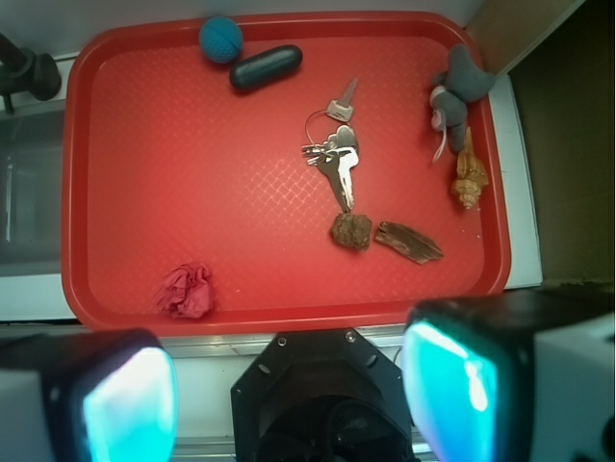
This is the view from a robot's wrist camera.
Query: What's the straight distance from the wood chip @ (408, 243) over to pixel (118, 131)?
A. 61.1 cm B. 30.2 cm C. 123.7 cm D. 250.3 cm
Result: B
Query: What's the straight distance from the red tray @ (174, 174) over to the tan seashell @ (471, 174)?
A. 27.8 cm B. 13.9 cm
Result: A
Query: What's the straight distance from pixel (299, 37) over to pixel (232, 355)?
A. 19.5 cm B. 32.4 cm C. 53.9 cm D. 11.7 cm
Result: B
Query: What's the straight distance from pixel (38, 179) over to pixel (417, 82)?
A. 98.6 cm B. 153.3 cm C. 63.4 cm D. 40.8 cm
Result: D
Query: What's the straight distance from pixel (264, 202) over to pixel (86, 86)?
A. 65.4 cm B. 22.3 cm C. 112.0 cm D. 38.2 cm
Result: B
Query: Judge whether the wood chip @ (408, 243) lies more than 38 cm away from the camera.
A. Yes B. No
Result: B
